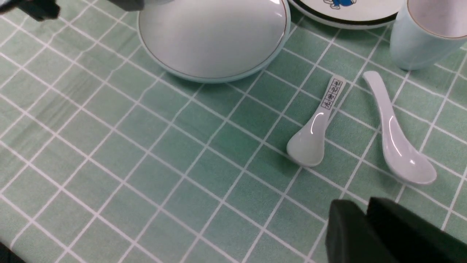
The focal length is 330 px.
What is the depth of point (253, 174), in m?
0.345
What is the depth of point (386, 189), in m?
0.340
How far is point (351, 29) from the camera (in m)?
0.418
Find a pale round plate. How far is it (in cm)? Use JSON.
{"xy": [213, 40], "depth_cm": 40.3}
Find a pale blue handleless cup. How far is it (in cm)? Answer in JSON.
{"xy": [428, 34], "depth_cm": 32.1}
